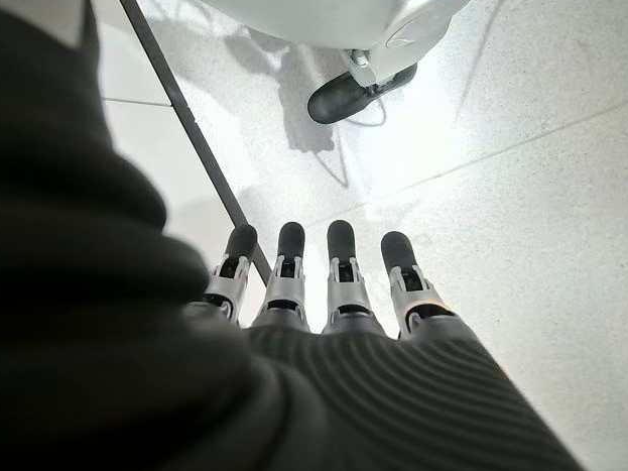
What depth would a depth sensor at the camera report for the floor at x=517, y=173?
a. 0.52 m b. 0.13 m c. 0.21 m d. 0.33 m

a

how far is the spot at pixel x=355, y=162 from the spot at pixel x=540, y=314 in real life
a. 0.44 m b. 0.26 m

a

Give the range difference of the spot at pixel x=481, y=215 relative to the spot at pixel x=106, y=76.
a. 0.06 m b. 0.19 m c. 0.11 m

b

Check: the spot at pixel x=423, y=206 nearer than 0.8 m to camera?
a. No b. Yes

b

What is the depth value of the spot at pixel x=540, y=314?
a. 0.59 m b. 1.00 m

a

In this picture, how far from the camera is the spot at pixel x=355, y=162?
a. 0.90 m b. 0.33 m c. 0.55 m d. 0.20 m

c

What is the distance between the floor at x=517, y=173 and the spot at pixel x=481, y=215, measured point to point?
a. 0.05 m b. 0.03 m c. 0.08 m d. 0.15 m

c

